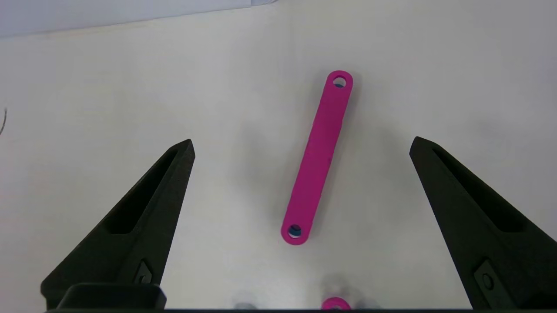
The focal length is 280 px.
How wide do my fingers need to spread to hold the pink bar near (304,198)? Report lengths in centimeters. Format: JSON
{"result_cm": 2.0}

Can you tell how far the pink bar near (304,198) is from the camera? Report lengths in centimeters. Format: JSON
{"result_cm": 19.8}

